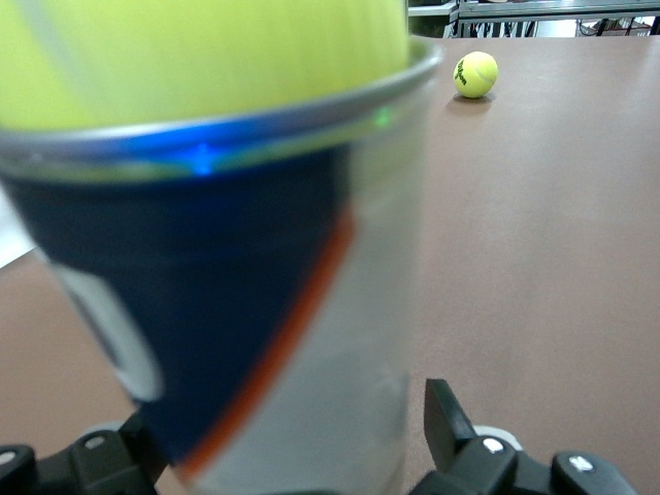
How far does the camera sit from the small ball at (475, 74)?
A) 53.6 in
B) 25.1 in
B)
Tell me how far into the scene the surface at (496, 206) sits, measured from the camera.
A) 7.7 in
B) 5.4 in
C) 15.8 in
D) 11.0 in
C)
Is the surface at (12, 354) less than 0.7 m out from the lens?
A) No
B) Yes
B)
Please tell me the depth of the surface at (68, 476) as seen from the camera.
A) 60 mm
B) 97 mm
B)
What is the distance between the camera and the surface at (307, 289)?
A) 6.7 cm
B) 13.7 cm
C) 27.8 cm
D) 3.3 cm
B)
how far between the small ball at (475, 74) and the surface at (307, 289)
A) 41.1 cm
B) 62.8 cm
B)
